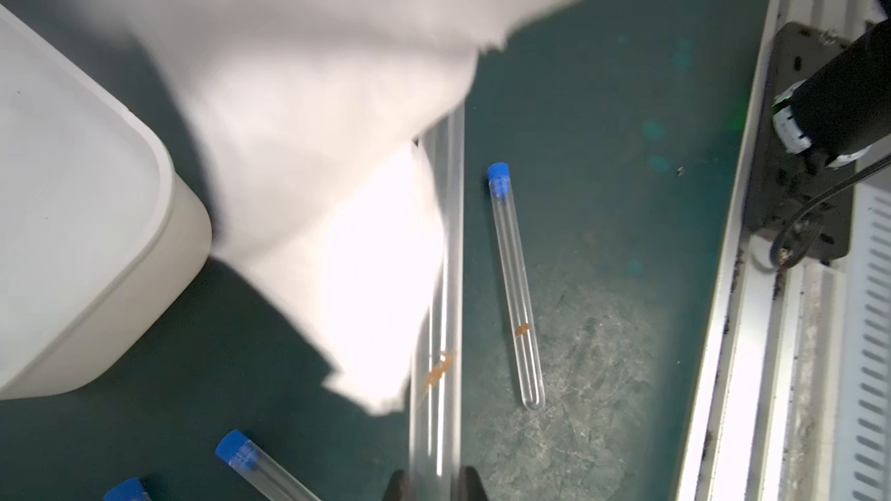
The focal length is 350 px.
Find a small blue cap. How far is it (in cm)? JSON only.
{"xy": [236, 451], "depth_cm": 19.9}
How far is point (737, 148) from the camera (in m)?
0.28
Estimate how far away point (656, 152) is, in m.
0.27
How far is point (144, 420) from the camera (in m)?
0.21
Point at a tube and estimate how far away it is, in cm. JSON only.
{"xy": [500, 187], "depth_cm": 25.0}
